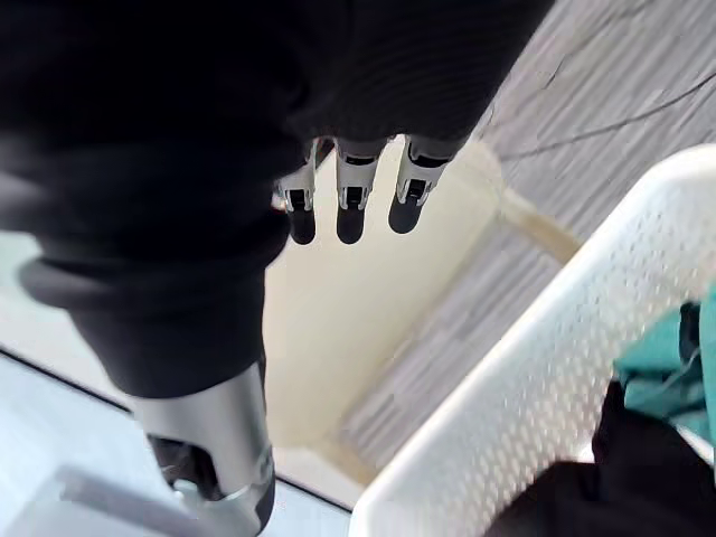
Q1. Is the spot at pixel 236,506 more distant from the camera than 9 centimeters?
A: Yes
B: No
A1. B

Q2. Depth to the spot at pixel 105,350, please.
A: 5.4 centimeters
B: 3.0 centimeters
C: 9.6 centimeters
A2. A

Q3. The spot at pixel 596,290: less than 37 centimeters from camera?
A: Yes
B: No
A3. A

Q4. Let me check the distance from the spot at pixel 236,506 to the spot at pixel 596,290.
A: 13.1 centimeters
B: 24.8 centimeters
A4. B

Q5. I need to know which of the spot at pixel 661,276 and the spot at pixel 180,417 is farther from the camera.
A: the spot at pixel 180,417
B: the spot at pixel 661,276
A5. B

